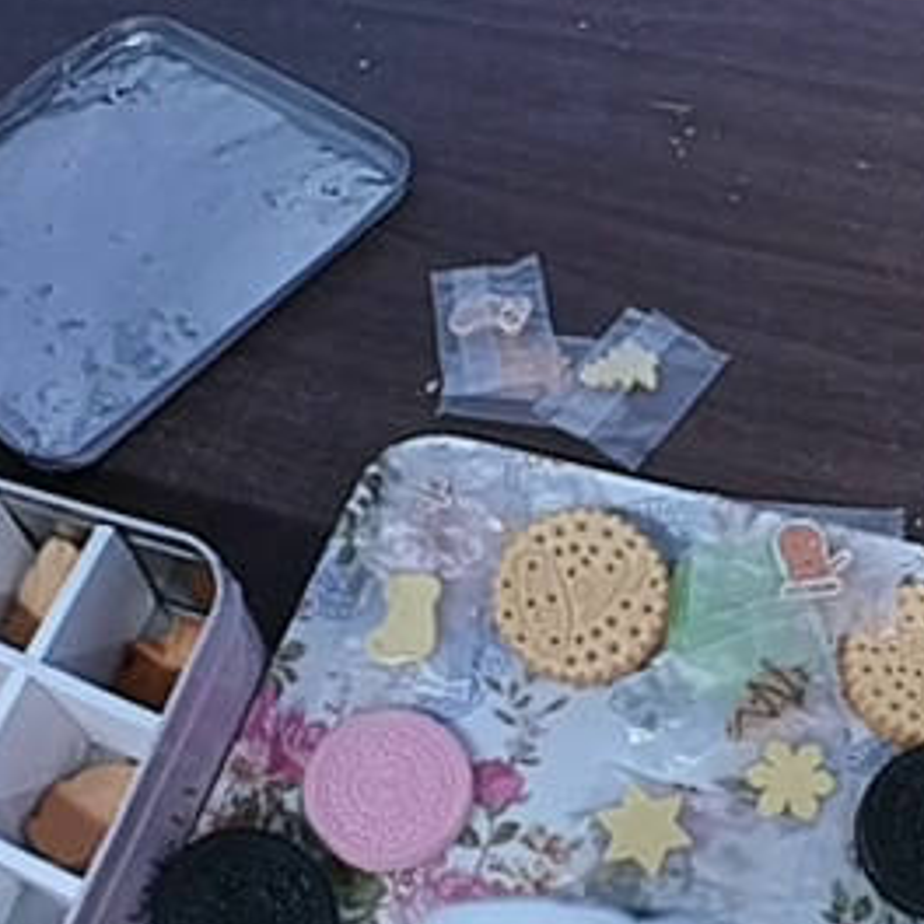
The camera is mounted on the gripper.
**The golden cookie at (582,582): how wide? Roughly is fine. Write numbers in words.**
forty-six millimetres

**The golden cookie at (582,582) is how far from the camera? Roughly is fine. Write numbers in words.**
three hundred twelve millimetres

